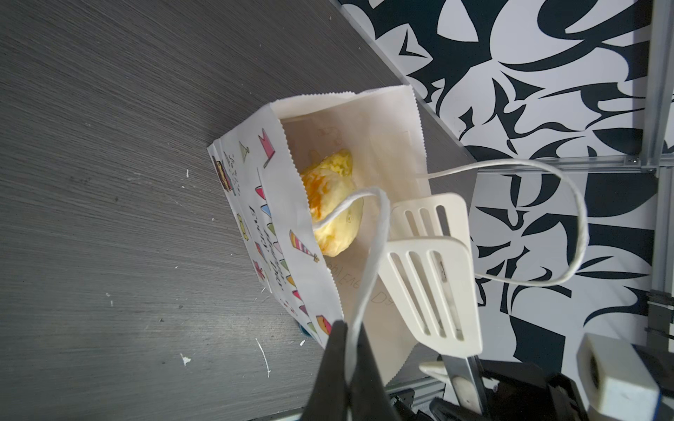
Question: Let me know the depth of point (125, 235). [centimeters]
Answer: 28.3 centimeters

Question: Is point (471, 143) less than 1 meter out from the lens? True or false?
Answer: true

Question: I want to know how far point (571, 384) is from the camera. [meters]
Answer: 0.178 meters

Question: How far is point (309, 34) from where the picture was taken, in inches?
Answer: 16.7 inches

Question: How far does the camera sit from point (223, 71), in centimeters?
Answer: 33.9 centimeters

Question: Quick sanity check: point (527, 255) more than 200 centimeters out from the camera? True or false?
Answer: false

